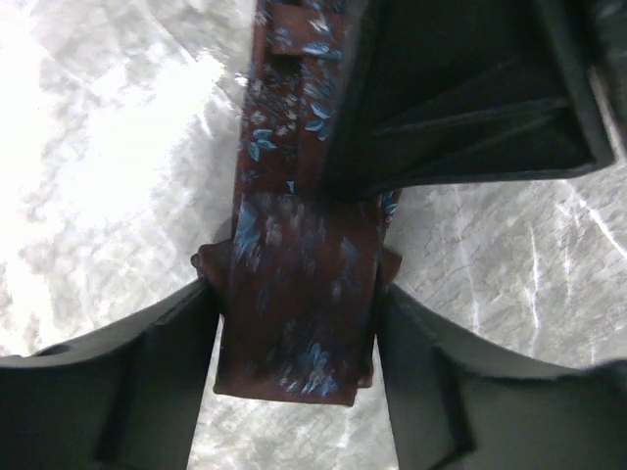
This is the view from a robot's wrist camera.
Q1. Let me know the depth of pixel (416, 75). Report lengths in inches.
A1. It's roughly 3.3in from the lens.

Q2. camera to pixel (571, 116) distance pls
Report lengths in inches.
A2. Estimated at 3.4in.

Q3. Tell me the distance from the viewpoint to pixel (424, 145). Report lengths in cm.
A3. The depth is 10.3cm.

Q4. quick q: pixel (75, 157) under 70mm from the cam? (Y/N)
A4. N

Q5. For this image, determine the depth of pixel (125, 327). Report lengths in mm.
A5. Roughly 91mm.

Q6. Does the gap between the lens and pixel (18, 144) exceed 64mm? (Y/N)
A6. Y

